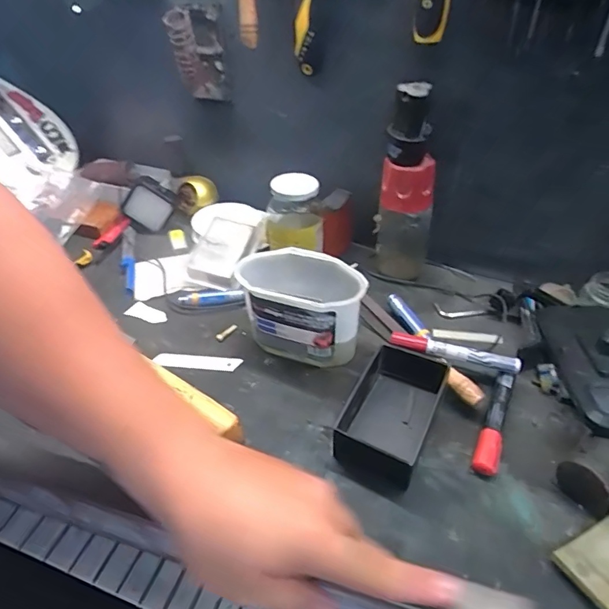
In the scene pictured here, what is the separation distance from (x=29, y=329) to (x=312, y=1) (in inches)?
19.49

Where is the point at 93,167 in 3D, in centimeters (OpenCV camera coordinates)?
(-37.6, -24.3, 81.6)

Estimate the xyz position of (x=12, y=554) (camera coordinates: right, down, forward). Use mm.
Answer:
(-223, 191, 350)

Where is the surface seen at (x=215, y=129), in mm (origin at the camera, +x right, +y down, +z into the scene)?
(-138, -269, 706)

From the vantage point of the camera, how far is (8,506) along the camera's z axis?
1.220 feet

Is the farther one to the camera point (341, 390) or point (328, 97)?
point (328, 97)

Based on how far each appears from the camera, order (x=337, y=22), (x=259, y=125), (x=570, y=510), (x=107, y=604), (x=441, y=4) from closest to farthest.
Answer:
1. (x=107, y=604)
2. (x=570, y=510)
3. (x=441, y=4)
4. (x=337, y=22)
5. (x=259, y=125)

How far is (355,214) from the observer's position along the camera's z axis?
27.62 inches

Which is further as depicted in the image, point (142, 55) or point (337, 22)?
point (142, 55)

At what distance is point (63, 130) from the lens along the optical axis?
32.65 inches

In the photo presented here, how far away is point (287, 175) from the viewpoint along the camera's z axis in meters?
0.605

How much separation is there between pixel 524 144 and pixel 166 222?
531 mm

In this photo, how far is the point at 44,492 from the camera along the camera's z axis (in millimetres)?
340

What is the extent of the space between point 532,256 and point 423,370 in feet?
0.865

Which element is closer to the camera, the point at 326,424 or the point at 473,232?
the point at 326,424

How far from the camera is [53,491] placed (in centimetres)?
33.5

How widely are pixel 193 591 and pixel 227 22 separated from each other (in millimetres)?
637

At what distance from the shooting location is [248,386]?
0.507 metres

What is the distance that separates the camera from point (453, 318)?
1.933ft

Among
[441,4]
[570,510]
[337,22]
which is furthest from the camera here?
[337,22]

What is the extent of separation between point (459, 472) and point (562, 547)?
9.4cm

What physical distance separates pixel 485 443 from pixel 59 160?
81.0 centimetres

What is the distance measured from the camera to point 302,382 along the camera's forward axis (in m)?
0.516
